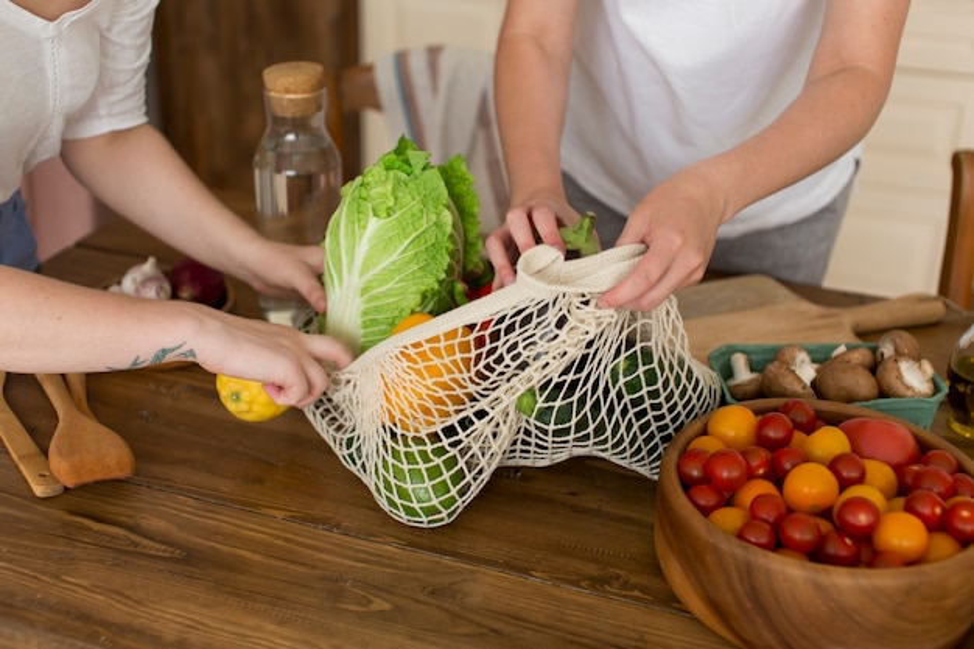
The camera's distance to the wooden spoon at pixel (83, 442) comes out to 1.5 m.
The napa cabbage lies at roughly 1.5 m from the camera.
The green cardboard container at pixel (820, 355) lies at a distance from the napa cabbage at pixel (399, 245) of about 0.4 m.
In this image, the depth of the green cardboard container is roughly 1.6 m.
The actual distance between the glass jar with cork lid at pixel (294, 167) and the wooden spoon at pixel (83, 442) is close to 0.4 m.
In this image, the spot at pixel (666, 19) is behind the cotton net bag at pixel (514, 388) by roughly 0.4 m.
